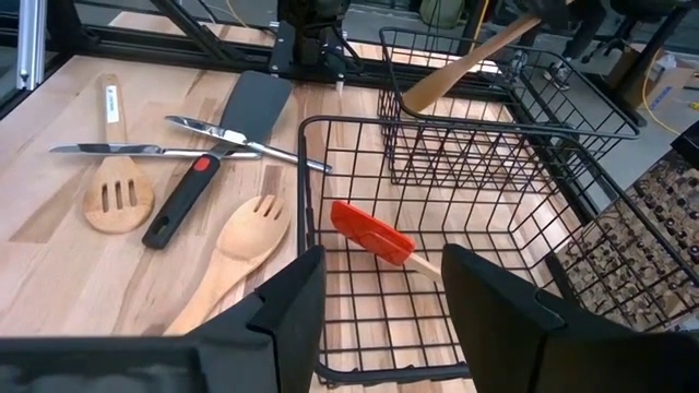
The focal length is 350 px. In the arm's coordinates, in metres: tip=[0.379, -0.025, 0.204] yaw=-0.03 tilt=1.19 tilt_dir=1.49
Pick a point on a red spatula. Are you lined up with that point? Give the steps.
Red spatula: pixel (372, 237)
Spot straight below the gripper: (354, 368)
Gap right in the image ≈ 0.026 m
Gap up in the image ≈ 0.147 m
Image right, in the arm's axes = (cos(yaw), sin(yaw)) = (cos(-0.03), sin(-0.03)) = (1.000, -0.030)
Image up, in the arm's axes = (-sin(yaw), cos(yaw)) = (0.030, 1.000)
Move = gap right × image right + gap up × image up = 0.026 × (1.000, -0.030) + 0.147 × (0.030, 1.000) = (0.030, 0.146) m
Goal = tip + move = (0.379, -0.025) + (0.030, 0.146) = (0.409, 0.121) m
Distance to move = √(0.030² + 0.146²) = 0.149 m
Lined up (within 0.02 m)? 0.149 ≥ 0.02, so no
